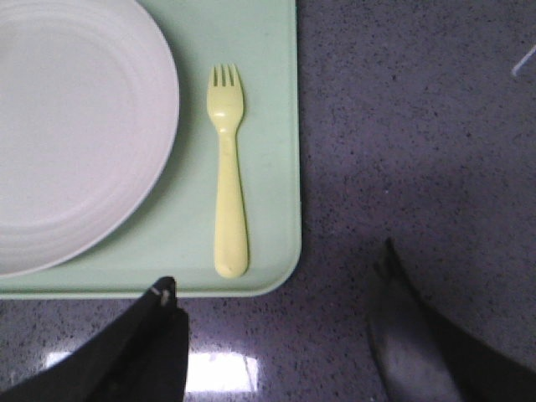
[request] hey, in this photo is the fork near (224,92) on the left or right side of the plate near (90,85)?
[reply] right
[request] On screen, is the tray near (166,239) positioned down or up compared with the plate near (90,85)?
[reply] down
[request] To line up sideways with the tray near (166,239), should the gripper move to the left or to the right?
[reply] left
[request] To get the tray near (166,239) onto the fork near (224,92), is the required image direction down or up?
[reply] up
